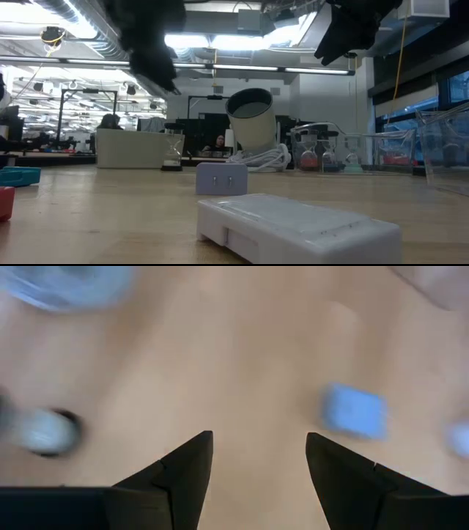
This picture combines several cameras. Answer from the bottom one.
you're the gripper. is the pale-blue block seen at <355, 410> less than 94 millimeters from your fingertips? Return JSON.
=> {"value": false}
